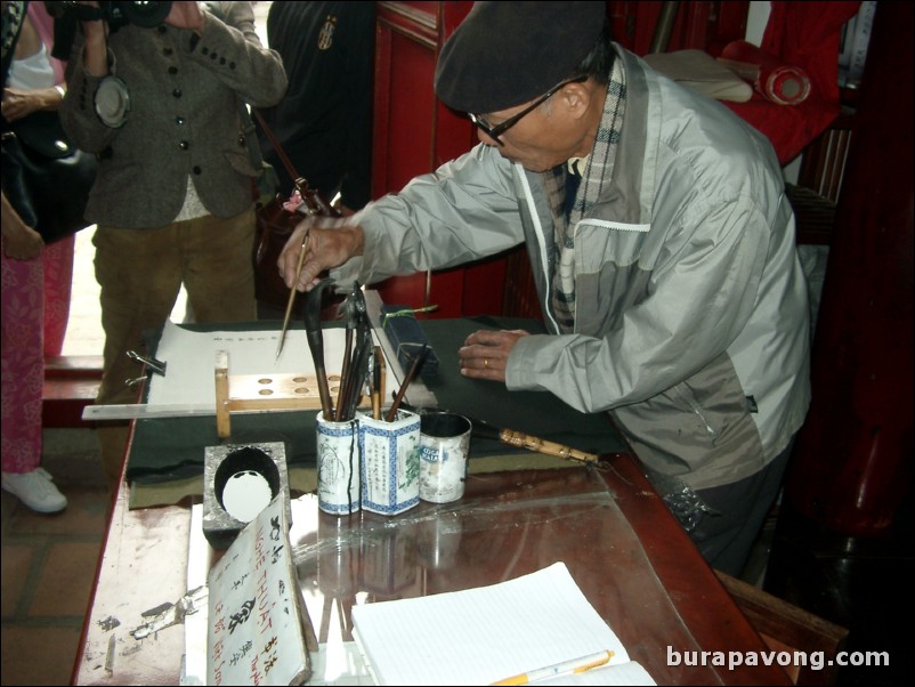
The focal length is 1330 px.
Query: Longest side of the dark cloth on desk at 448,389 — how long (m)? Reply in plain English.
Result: It's about 0.69 m long.
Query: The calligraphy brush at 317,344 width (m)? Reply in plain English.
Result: Somewhere near 0.02 m.
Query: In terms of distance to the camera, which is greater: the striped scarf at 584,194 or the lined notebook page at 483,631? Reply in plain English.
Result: The striped scarf is further.
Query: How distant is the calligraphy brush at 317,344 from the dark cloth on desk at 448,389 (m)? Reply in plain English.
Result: 0.39 m
